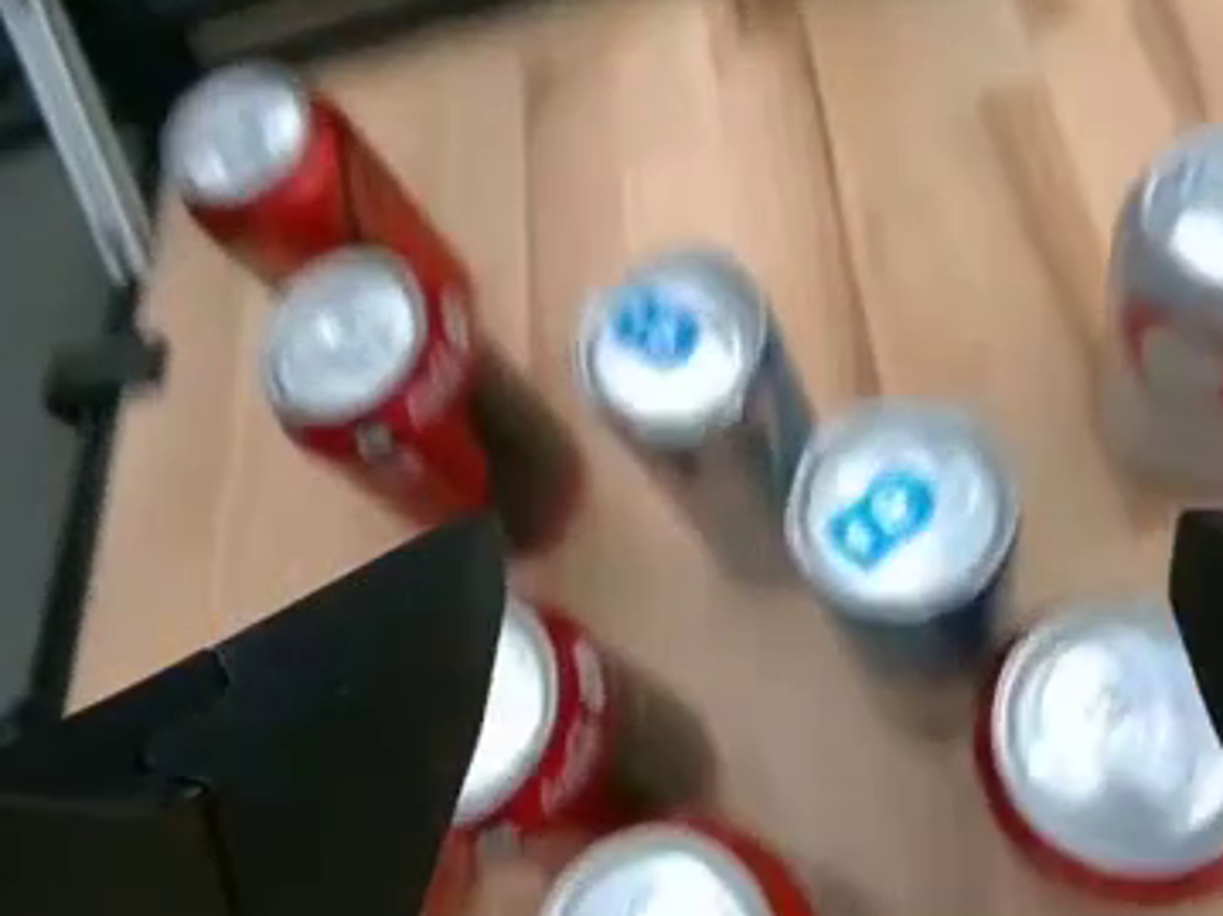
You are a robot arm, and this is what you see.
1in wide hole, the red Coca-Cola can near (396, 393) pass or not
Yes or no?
No
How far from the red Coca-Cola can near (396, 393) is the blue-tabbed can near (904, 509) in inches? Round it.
Approximately 6in
